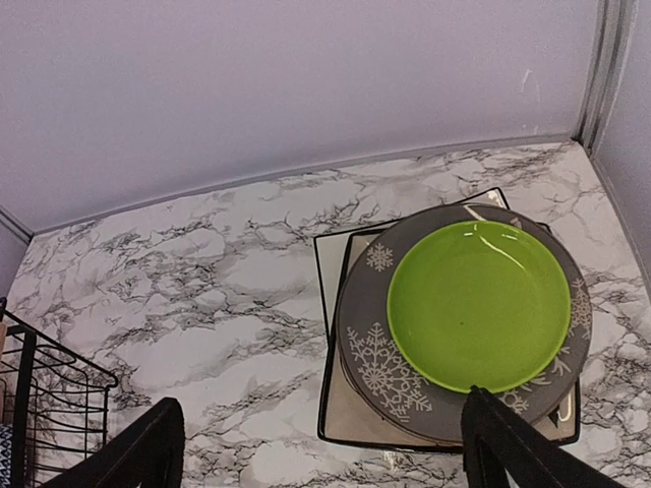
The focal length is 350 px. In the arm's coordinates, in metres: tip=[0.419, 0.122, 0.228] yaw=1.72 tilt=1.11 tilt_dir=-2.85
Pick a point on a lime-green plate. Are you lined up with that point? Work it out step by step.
Lime-green plate: pixel (480, 302)
Going straight down, the gripper lands at: (382, 444)
Gap right in the picture ≈ 0.091 m
Gap up in the picture ≈ 0.101 m
Picture right, in the arm's axes = (cos(yaw), sin(yaw)) = (cos(1.72), sin(1.72)) = (-0.149, 0.989)
Picture up, in the arm's axes = (-sin(yaw), cos(yaw)) = (-0.989, -0.149)
Move = gap right * picture right + gap up * picture up = 0.091 * (-0.149, 0.989) + 0.101 * (-0.989, -0.149) = (-0.113, 0.075) m
New position = tip + move = (0.419, 0.122) + (-0.113, 0.075) = (0.306, 0.197) m
Length of the move = sqrt((-0.113)^2 + 0.075^2) = 0.136 m
Lined up (within 0.02 m)? 0.136 >= 0.02, so no
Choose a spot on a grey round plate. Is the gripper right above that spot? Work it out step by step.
Grey round plate: pixel (421, 407)
Going straight down, the gripper lands at: (382, 444)
Gap right in the picture ≈ 0.032 m
Gap up in the picture ≈ 0.025 m
Picture right, in the arm's axes = (cos(yaw), sin(yaw)) = (cos(1.72), sin(1.72)) = (-0.149, 0.989)
Picture up, in the arm's axes = (-sin(yaw), cos(yaw)) = (-0.989, -0.149)
Move = gap right * picture right + gap up * picture up = 0.032 * (-0.149, 0.989) + 0.025 * (-0.989, -0.149) = (-0.029, 0.028) m
New position = tip + move = (0.419, 0.122) + (-0.029, 0.028) = (0.390, 0.150) m
Length of the move = sqrt((-0.029)^2 + 0.028^2) = 0.040 m
Lined up (within 0.02 m)? 0.040 >= 0.02, so no
